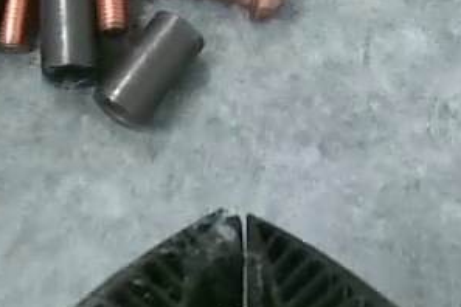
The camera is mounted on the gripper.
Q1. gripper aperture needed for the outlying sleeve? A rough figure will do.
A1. 17 millimetres

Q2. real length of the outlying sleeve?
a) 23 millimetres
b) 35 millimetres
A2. b)

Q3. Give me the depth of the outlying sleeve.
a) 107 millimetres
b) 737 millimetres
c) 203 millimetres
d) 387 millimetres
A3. c)

